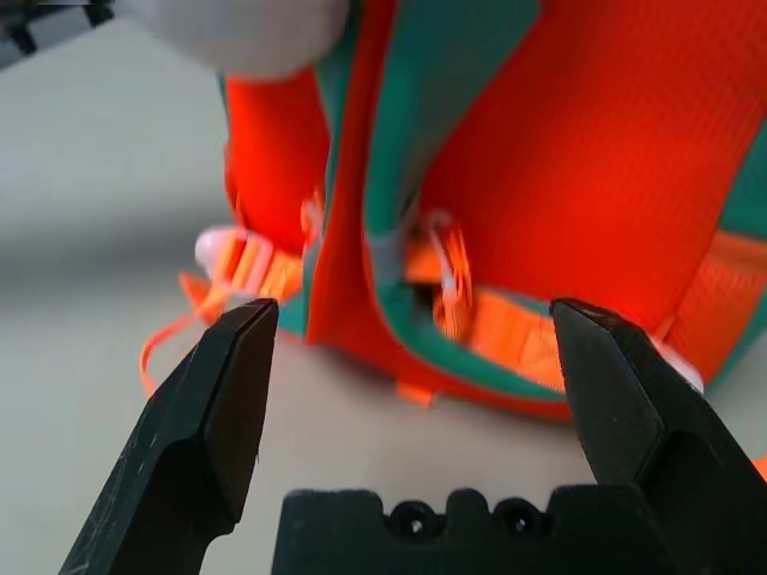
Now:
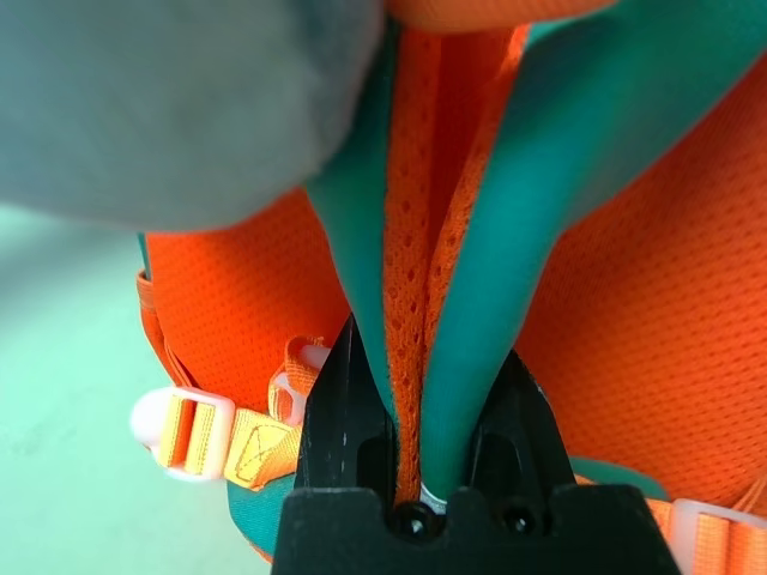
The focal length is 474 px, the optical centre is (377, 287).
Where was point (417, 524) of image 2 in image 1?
on the gripper
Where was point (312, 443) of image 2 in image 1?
on the gripper
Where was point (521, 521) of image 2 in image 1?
on the gripper
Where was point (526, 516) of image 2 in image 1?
on the gripper
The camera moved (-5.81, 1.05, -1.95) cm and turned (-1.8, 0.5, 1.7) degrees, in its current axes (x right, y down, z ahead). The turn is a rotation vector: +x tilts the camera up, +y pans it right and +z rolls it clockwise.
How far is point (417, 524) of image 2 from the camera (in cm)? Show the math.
Match in image 1: it moves with the camera, so can't triangulate
Depth ≈ 6.7 cm
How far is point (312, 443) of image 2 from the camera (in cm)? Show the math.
Match in image 1: it moves with the camera, so can't triangulate
Depth ≈ 7.8 cm
